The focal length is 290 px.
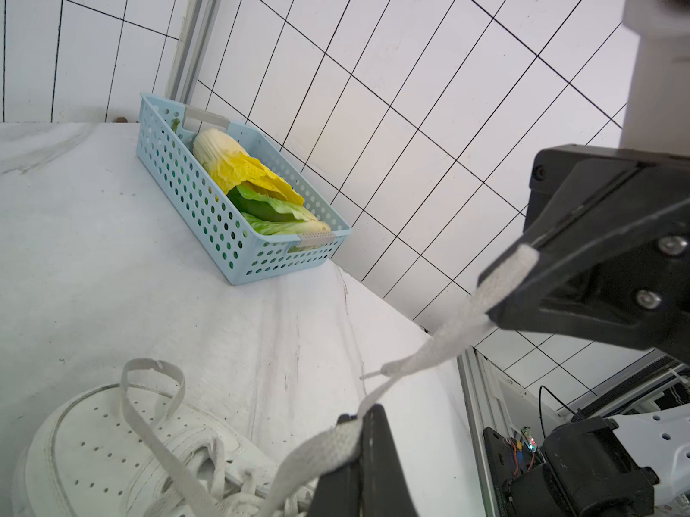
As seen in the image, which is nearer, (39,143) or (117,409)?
(117,409)

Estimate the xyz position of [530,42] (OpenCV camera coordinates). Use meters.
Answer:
(0.264, -0.288, 0.415)

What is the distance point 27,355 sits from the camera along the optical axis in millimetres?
196

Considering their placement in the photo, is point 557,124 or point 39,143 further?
point 557,124

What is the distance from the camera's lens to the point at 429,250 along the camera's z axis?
22.10 inches

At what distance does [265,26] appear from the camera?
0.480m

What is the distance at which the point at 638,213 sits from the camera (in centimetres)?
8.9

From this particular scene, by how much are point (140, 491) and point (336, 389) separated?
0.691ft

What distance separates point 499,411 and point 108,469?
539mm

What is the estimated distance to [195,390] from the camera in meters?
0.242

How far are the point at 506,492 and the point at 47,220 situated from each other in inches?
22.50

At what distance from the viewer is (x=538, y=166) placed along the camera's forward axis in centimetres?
14.7

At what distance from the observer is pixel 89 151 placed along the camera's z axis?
365 millimetres

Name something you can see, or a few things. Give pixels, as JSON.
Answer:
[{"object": "lace", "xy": [432, 353]}]

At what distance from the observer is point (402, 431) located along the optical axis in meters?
0.345

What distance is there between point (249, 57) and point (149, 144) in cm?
23.3

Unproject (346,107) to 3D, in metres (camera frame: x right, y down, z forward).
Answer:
(0.003, -0.241, 0.497)

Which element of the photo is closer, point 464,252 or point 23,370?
point 23,370
